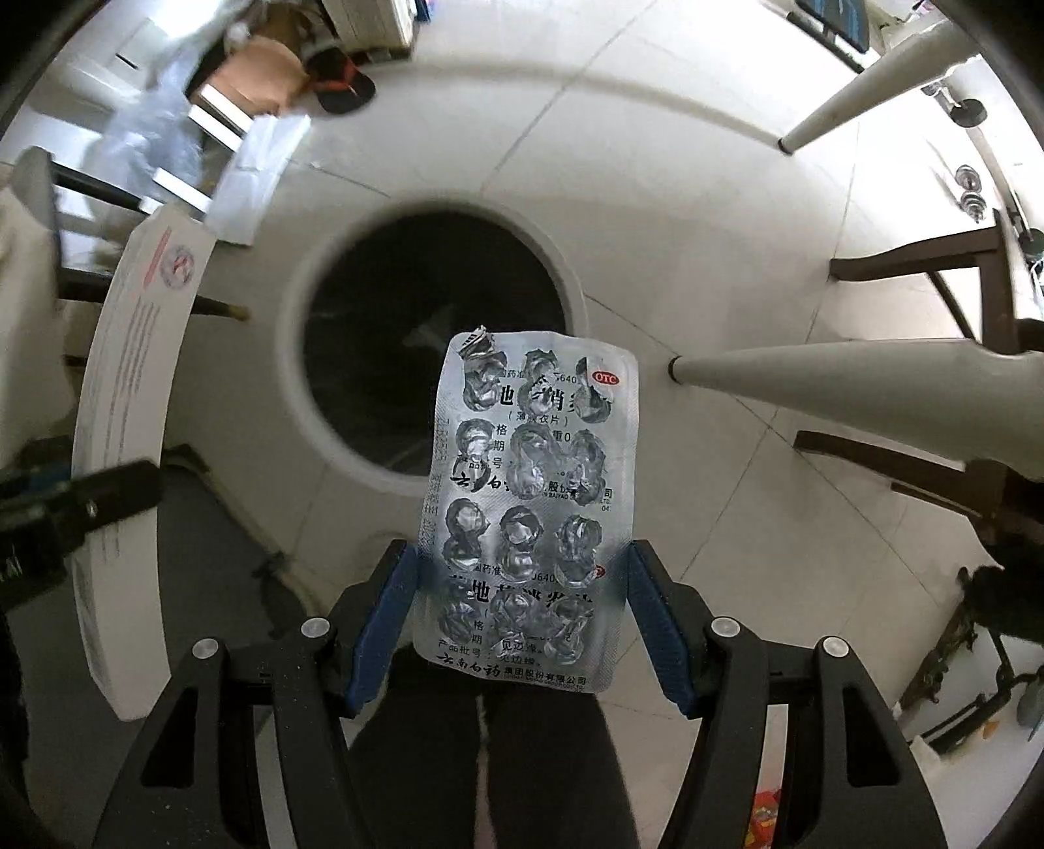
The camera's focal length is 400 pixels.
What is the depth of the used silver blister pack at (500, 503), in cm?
10.4
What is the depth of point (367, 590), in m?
0.079
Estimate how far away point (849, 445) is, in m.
0.475
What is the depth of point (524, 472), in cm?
10.1
